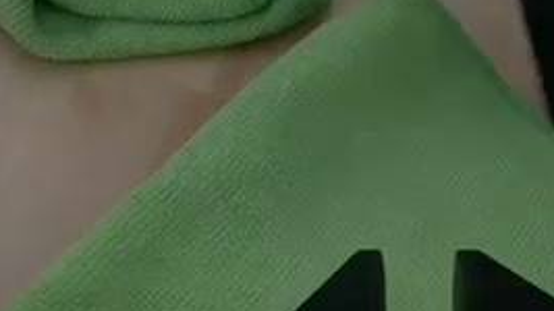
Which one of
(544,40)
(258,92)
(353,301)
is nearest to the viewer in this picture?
(353,301)

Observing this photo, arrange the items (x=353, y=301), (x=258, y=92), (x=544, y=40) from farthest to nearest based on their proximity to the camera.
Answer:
1. (x=258, y=92)
2. (x=544, y=40)
3. (x=353, y=301)

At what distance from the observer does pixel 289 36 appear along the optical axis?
0.798ft

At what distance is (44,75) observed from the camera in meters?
0.224

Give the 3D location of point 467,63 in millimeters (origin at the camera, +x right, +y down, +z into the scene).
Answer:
(67, -32, 229)

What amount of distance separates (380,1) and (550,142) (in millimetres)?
79

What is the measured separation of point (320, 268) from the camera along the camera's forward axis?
203mm

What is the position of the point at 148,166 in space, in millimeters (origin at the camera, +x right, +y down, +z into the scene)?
(-39, 4, 215)

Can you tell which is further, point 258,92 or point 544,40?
point 258,92

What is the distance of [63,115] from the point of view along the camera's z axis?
0.219m

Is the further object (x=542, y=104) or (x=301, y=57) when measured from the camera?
(x=542, y=104)

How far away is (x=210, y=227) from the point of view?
0.646 ft

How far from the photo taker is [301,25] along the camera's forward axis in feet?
0.806

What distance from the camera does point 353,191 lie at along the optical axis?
0.214 m

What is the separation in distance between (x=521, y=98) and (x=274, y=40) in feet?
0.311

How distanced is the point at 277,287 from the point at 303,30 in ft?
0.319

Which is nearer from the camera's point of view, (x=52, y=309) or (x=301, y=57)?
(x=52, y=309)

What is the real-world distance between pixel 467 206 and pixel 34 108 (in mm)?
142

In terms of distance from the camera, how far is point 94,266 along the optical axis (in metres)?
0.187

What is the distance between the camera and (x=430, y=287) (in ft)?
0.677

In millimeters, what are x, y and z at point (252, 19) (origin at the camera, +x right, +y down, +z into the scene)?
(-8, -46, 233)

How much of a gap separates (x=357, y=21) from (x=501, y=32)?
0.237ft
